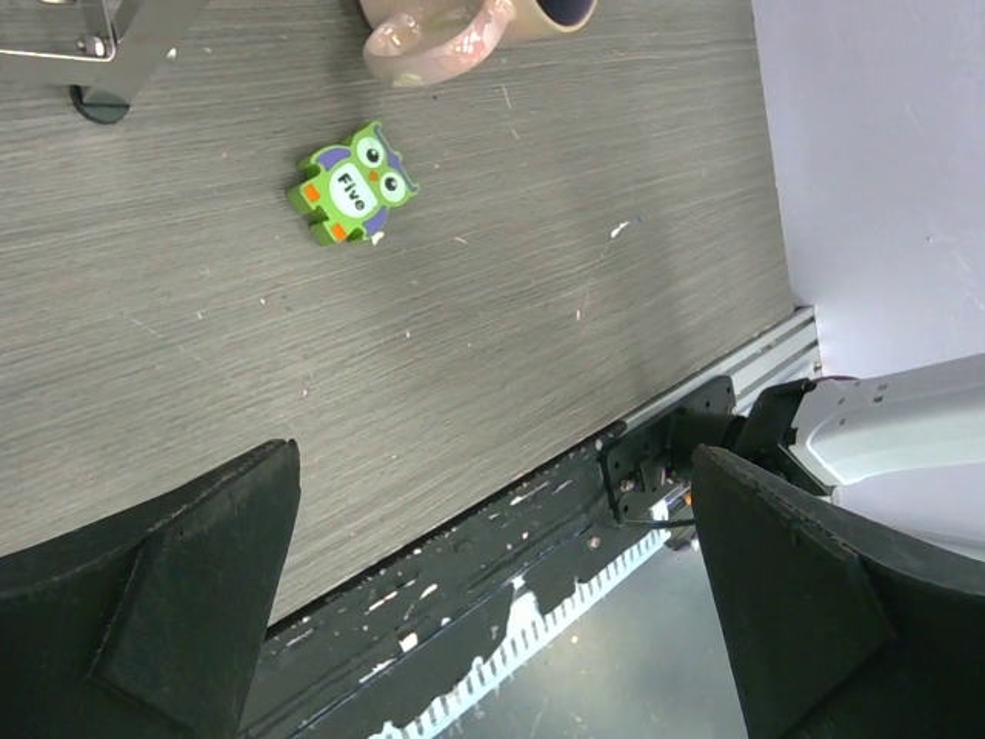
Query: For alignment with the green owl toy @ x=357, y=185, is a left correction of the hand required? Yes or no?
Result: Yes.
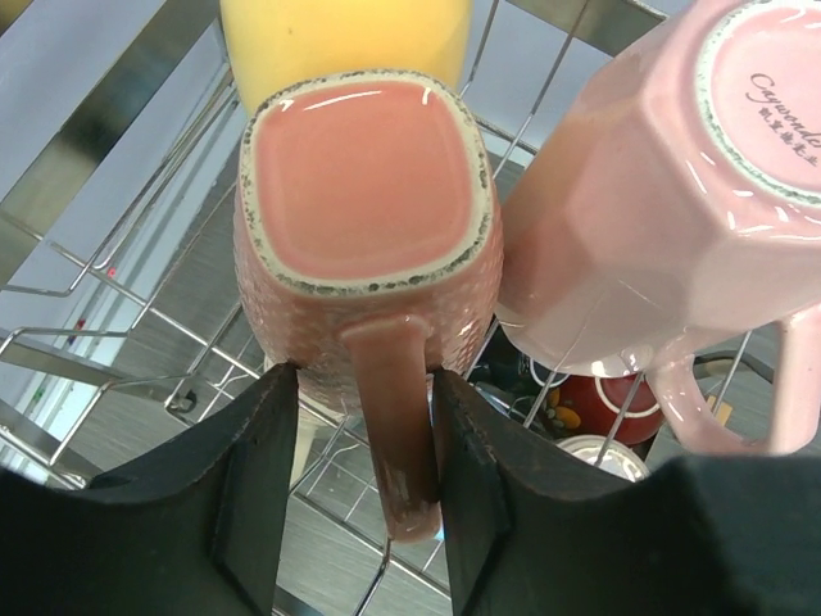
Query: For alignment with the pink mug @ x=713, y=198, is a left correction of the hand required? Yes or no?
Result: No.
